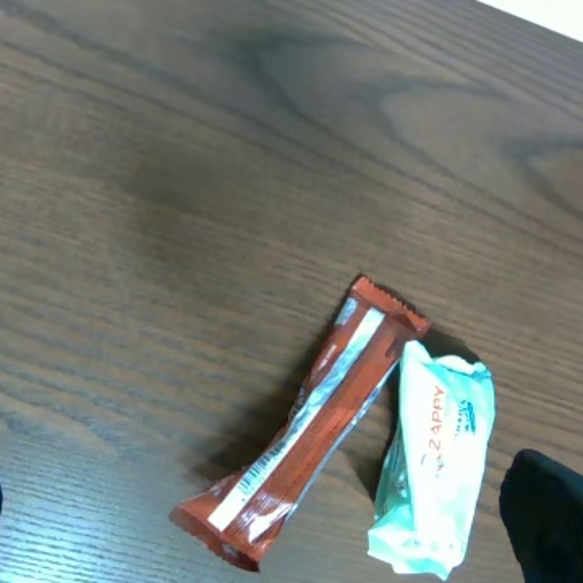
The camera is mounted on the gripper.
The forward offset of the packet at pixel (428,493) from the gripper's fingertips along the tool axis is 12.1cm.
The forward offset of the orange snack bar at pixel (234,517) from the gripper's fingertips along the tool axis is 10.9cm.
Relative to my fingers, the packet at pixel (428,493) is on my right.
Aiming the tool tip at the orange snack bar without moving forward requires 0.7cm left and 13.7cm down.
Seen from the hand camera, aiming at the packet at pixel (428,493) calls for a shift down.
